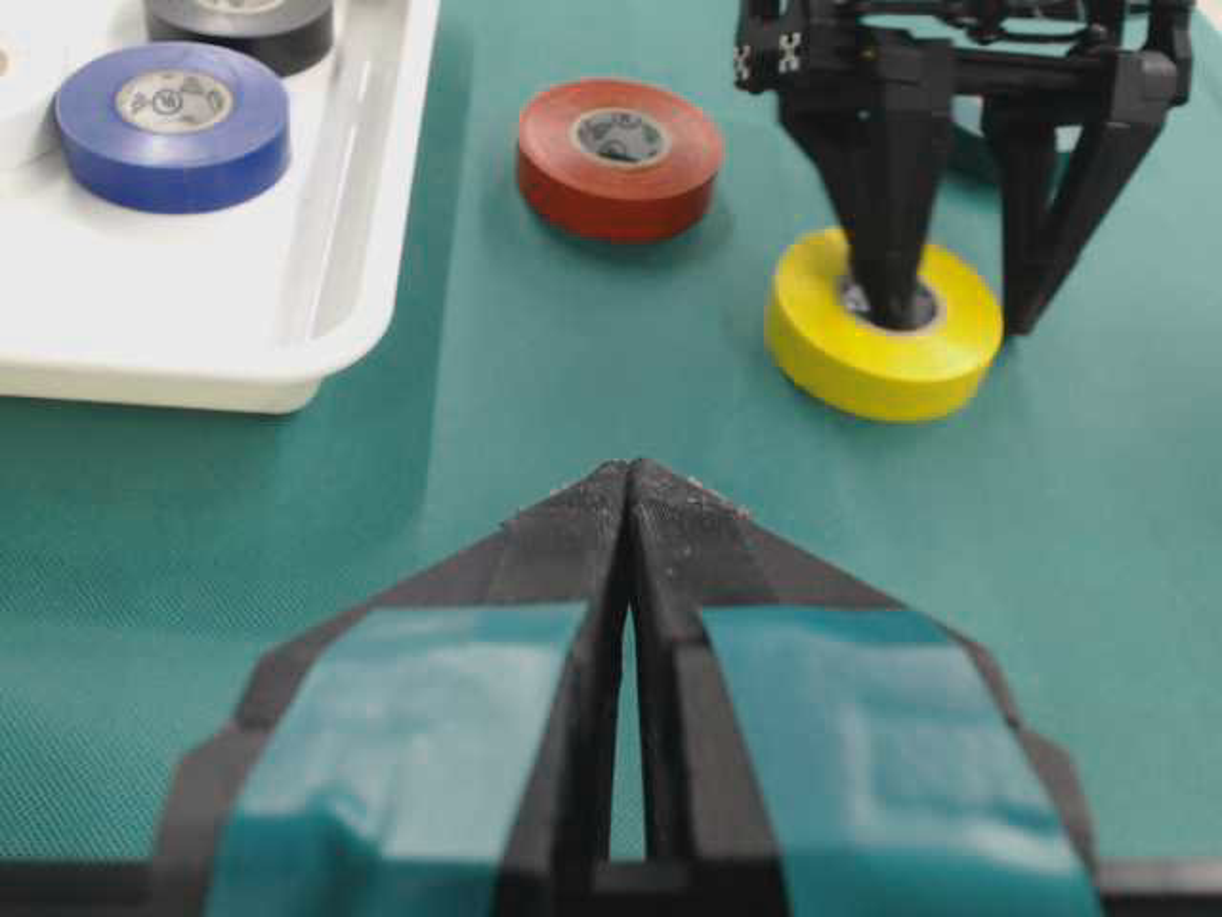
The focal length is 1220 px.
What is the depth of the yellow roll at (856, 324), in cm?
38.6
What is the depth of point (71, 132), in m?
0.40
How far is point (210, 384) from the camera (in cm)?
32.9
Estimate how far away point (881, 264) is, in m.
0.37
